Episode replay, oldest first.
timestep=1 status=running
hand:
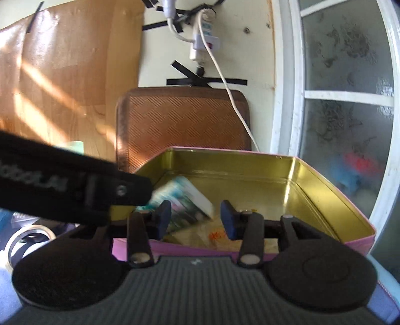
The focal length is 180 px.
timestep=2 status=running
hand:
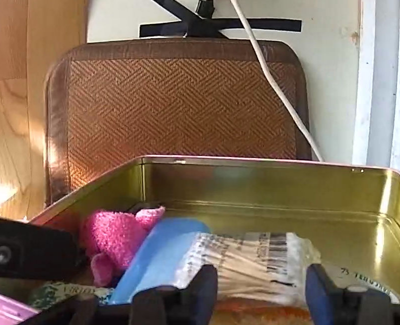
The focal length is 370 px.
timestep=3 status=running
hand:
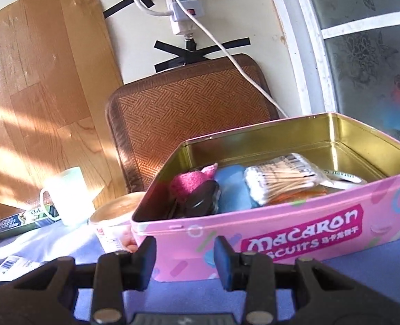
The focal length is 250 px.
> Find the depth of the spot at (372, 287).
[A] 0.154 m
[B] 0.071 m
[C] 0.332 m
[A] 0.154 m
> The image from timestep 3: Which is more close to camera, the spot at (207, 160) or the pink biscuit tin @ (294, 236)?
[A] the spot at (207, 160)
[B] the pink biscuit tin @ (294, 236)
[B] the pink biscuit tin @ (294, 236)
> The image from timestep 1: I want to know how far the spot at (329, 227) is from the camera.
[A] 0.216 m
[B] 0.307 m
[A] 0.216 m
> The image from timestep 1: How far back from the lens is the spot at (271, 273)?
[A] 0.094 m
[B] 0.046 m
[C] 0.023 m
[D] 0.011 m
[B] 0.046 m
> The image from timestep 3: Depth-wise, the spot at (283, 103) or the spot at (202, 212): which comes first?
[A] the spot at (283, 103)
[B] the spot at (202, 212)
[B] the spot at (202, 212)
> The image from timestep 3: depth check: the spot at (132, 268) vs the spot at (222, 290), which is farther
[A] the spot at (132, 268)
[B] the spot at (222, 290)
[B] the spot at (222, 290)
